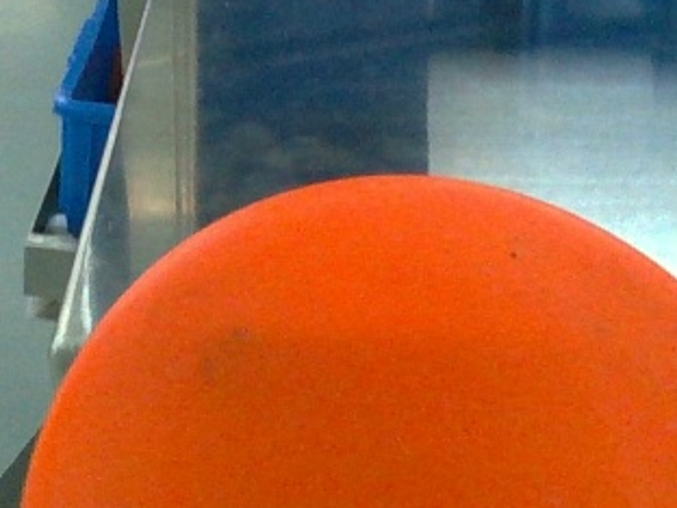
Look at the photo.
[INFO] foreground pick, point (287, 135) vs point (270, 261): point (270, 261)
[INFO] point (142, 461) z distance from camera: 6.4 centimeters
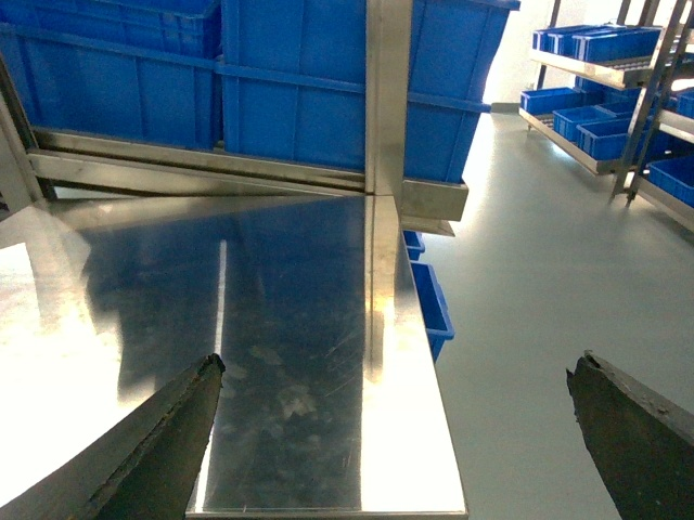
[INFO] point (341, 173) z distance from camera: 79.0 centimeters
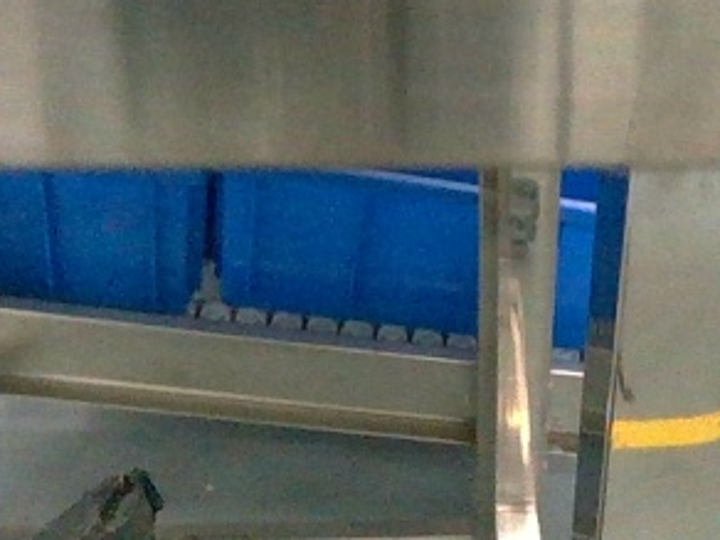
[INFO] point (366, 311) z distance from camera: 100.0 centimeters
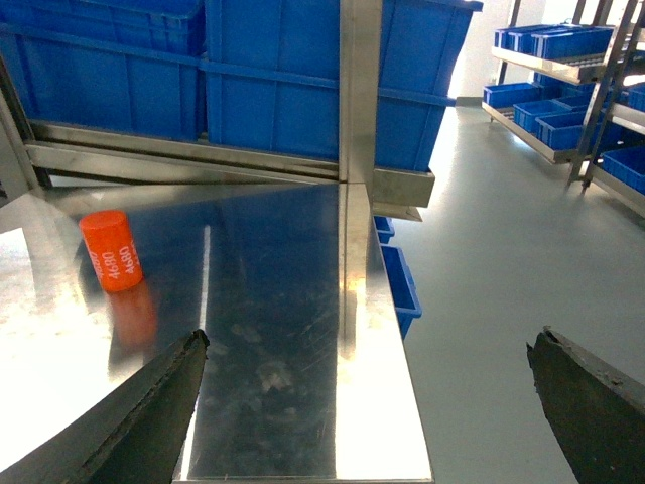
[INFO] point (222, 171) z distance from camera: 75.9 centimeters
